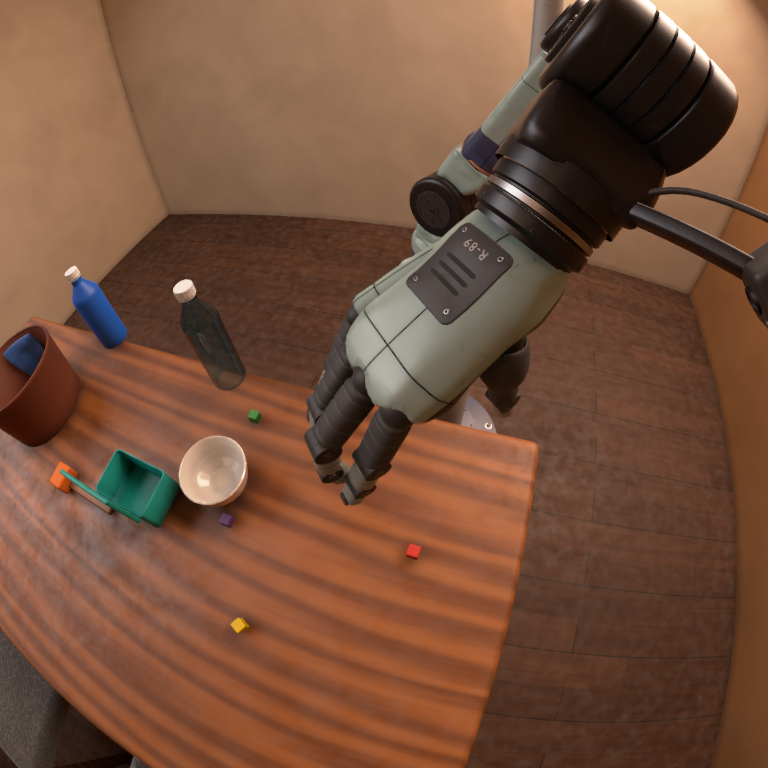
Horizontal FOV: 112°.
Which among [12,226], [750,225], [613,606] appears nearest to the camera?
[613,606]

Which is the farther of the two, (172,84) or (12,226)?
(172,84)

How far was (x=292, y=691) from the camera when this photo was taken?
41.8cm

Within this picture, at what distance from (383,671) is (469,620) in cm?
13.9

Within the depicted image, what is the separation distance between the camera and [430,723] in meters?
0.387

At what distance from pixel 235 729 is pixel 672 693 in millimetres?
1418

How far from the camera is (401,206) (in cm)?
220.7

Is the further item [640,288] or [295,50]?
[640,288]

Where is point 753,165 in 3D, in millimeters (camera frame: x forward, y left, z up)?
(1144, -1888, 1116)

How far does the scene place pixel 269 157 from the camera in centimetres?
213.6

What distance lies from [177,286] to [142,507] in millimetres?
385

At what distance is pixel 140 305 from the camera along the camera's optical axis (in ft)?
6.728

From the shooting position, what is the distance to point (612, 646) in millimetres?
957

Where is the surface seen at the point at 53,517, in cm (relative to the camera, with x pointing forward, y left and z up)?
(56.0, 66.1, -26.7)

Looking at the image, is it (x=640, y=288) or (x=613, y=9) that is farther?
(x=640, y=288)

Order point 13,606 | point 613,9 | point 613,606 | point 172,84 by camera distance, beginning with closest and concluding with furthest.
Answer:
point 613,9 → point 13,606 → point 613,606 → point 172,84

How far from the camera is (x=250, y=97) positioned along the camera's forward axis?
1.802 meters

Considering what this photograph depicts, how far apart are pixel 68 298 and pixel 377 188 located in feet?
7.169

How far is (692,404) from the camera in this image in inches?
58.29

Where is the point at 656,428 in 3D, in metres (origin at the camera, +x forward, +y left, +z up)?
(1.427, -1.189, -0.194)

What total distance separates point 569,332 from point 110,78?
3.340m

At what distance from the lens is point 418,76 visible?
1528 millimetres

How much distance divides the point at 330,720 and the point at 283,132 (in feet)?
8.427
